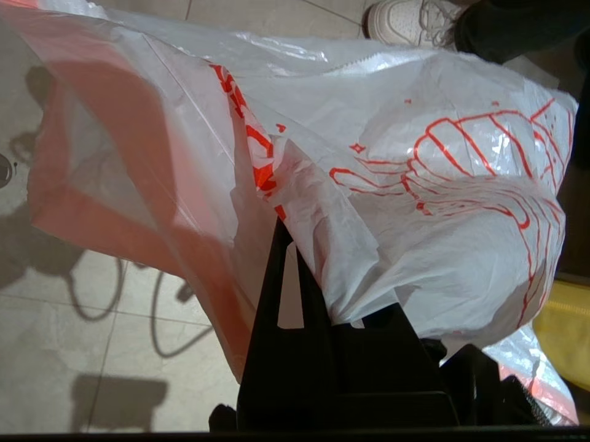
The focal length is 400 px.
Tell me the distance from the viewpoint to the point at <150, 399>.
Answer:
67.8 cm
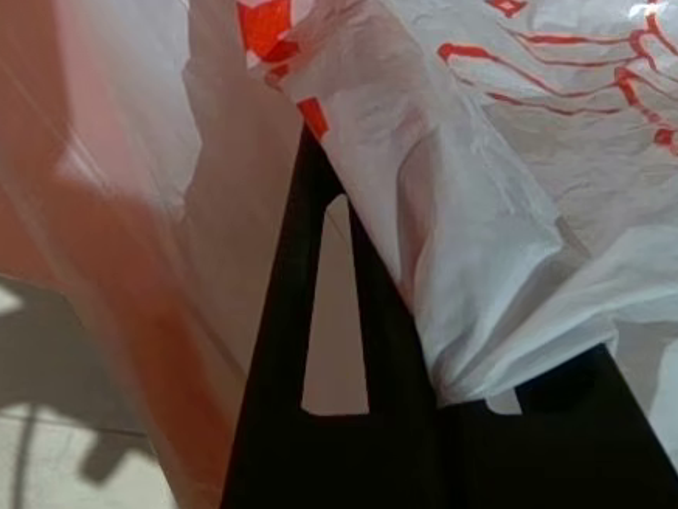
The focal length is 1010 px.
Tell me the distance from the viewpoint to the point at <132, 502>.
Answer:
71.8 cm
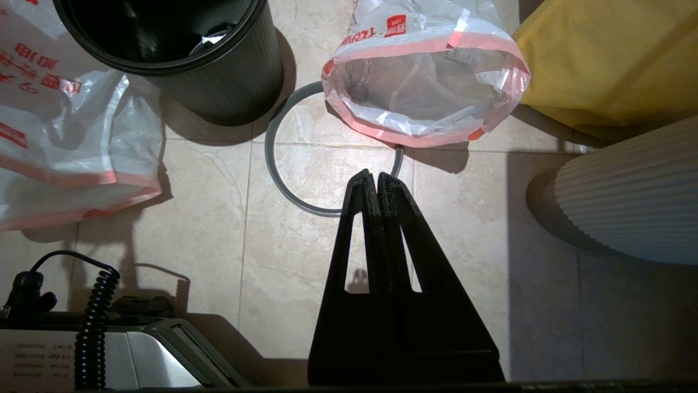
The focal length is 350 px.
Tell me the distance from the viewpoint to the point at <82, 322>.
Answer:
36.1 cm
